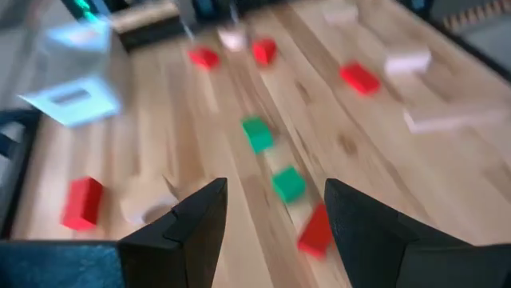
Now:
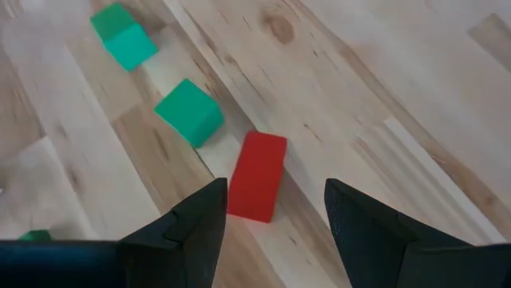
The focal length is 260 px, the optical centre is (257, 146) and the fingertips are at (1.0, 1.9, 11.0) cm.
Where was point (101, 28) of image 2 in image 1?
[249, 130]
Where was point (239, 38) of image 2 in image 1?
[323, 148]
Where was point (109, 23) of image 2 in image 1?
[254, 129]
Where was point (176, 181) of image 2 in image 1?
[270, 223]
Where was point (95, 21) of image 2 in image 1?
[245, 126]
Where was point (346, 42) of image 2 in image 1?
[391, 163]
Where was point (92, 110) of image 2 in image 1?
[231, 170]
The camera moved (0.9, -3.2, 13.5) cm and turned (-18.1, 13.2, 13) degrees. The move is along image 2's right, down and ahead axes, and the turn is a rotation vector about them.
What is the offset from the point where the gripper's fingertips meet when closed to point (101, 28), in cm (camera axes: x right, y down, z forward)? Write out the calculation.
In image 1: (249, 130)
Lens distortion: small
Without the rotation = (249, 130) rotated by (18.1, -13.2, -13) degrees = (171, 51)
Disparity in x = 171 − 101 = 70 px
Pixels from centre = 171 − 257 = -86 px
Depth = (focal length × move right − pixels from centre × move ahead) / disparity = (260 × 0.9 − (-86) × 13.5) / 70 = (234 − (-1161)) / 70 = 1395 / 70 = 19.9 cm
Right of the camera ≈ -12.1 cm
Down from the camera ≈ -9.2 cm
From the fingertips = (right, down, depth) − fingertips = (-12.1, -9.2, 19.9) − (1.0, 1.9, 11.0) = (-13.1, -11.1, 8.9) cm
Would closing now pinch that exact spot? no
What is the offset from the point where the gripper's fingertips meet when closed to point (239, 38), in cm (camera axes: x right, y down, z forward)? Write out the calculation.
In image 1: (323, 148)
Lens distortion: small
Without the rotation = (323, 148) rotated by (18.1, -13.2, -13) degrees = (253, 56)
Disparity in y = 56 − 38 = 18 px
Pixels from centre = 56 − 146 = -90 px
Depth = (focal length × move down − pixels from centre × move ahead) / disparity = (260 × (-3.2) − (-90) × 13.5) / 18 = (-832 − (-1215)) / 18 = 383 / 18 = 21.3 cm
Right of the camera = (x − centre x) × depth / focal length = (239 − 257) × 21.3 / 260 = -1.5 cm
Down from the camera = (y − centre y) × depth / focal length = (38 − 146) × 21.3 / 260 = -8.8 cm
From the fingertips = (right, down, depth) − fingertips = (-1.5, -8.8, 21.3) − (1.0, 1.9, 11.0) = (-2.5, -10.7, 10.3) cm
Would closing now pinch that exact spot? no
